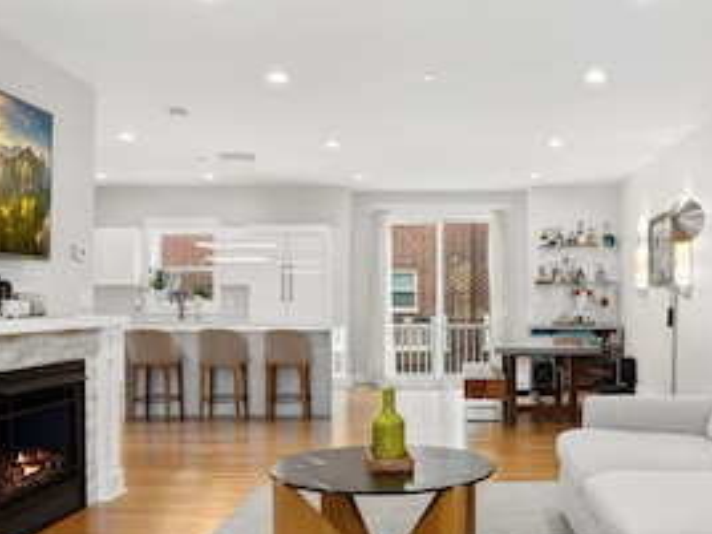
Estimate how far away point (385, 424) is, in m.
3.277
